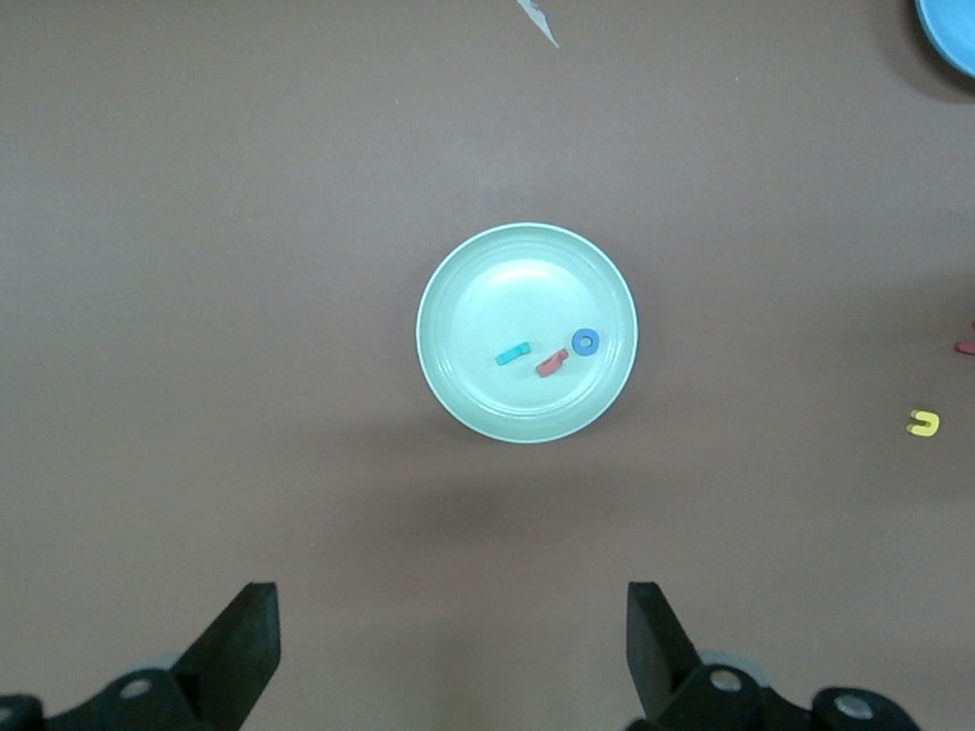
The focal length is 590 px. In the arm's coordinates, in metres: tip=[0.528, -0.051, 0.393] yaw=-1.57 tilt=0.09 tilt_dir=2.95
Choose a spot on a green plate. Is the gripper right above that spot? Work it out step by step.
Green plate: pixel (526, 282)
Where the gripper would land: (489, 363)
Gap right in the picture ≈ 0.035 m
Gap up in the picture ≈ 0.074 m
Picture right, in the arm's axes = (cos(yaw), sin(yaw)) = (cos(-1.57), sin(-1.57)) = (0.001, -1.000)
Picture up, in the arm's axes = (-sin(yaw), cos(yaw)) = (1.000, 0.001)
Move = gap right · picture right + gap up · picture up = 0.035 · (0.001, -1.000) + 0.074 · (1.000, 0.001) = (0.074, -0.035) m
Target = tip + move = (0.528, -0.051) + (0.074, -0.035) = (0.602, -0.086) m
Length of the move = √(0.074² + (-0.035)²) = 0.082 m
Lined up (within 0.02 m)? 0.082 ≥ 0.02, so no
